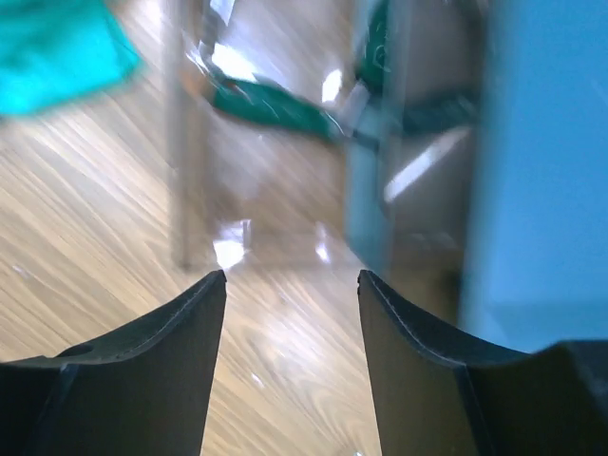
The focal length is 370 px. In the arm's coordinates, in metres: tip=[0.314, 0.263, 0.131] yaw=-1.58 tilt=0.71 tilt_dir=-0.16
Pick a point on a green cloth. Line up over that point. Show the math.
Green cloth: at (66, 49)
Spot straight below the gripper: (276, 230)
Offset right in the picture ≈ -0.118 m
Offset up in the picture ≈ 0.112 m
Picture right, in the arm's axes = (cos(yaw), sin(yaw)) = (cos(-1.58), sin(-1.58)) = (-0.009, -1.000)
Picture up, in the arm's axes = (-sin(yaw), cos(yaw)) = (1.000, -0.009)
Move = offset right × picture right + offset up × picture up = -0.118 × (-0.009, -1.000) + 0.112 × (1.000, -0.009) = (0.113, 0.117) m
Target = tip + move = (0.314, 0.263) + (0.113, 0.117) = (0.427, 0.380) m
Length of the move = √(0.113² + 0.117²) = 0.163 m
Lined up already (within 0.02 m)? 0.163 ≥ 0.02, so no
